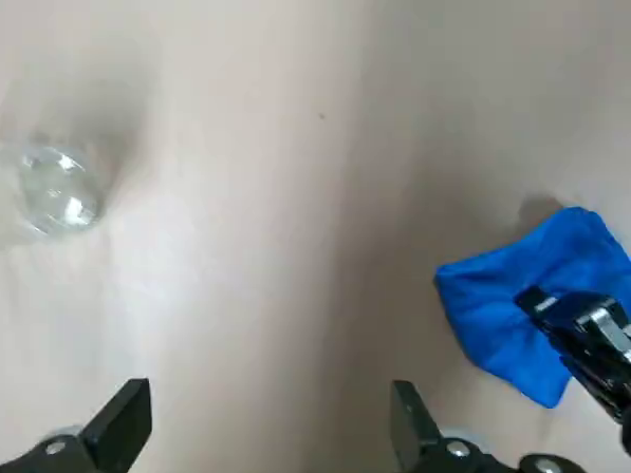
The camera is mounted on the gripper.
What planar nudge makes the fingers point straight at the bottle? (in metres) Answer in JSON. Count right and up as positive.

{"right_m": -0.236, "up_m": 0.077}

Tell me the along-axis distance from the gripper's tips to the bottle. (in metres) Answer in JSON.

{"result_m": 0.211}

